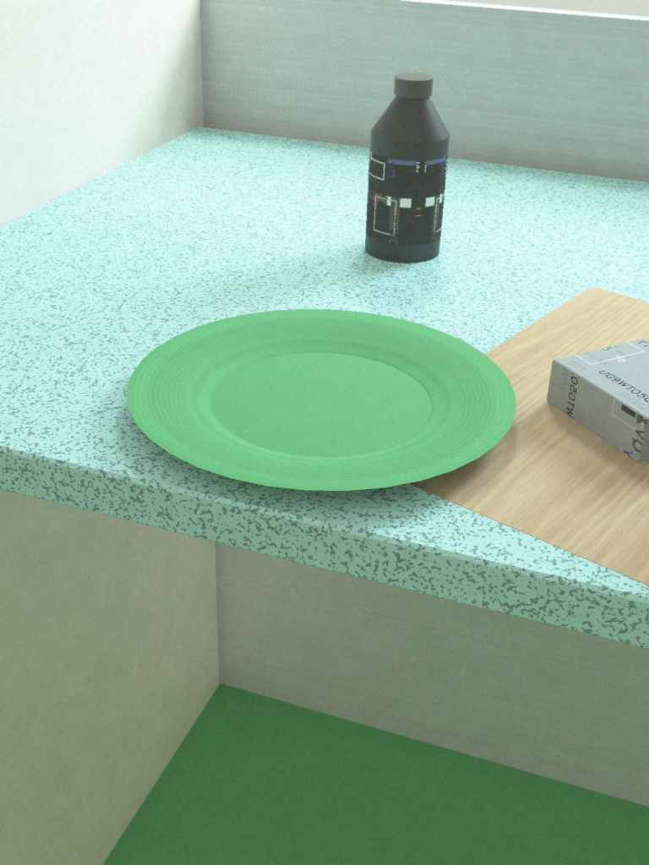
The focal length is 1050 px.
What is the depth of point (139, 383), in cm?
62.9
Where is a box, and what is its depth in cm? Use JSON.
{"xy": [607, 394], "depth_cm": 60.2}
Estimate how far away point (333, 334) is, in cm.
70.7
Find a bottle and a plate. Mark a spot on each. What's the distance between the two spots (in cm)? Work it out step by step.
Bottle: pixel (407, 175), depth ≈ 82.0 cm
Plate: pixel (321, 399), depth ≈ 63.8 cm
Difference in the image plane ≈ 19.3 cm
Depth difference = 82.0 - 63.8 = 18.2 cm
Total distance = sqrt(difference in the image plane^2 + depth difference^2) = sqrt(19.3^2 + 18.2^2) = 26.5 cm
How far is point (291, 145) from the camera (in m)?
1.163
